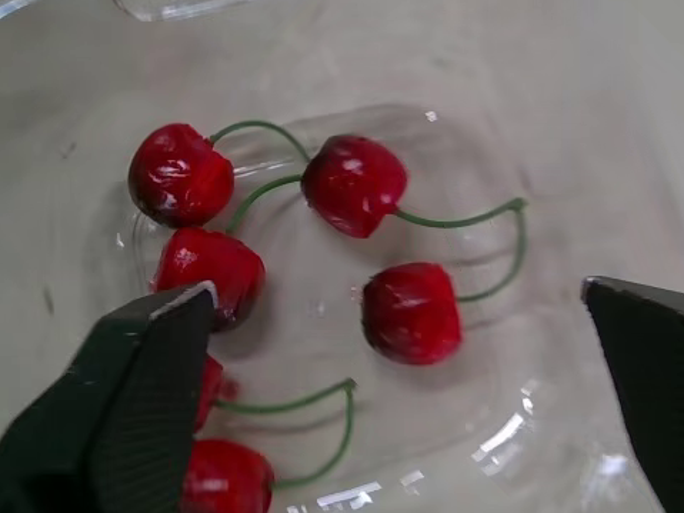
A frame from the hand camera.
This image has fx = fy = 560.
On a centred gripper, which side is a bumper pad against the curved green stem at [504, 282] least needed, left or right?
Left.
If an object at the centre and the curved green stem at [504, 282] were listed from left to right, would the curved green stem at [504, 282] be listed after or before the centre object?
After.
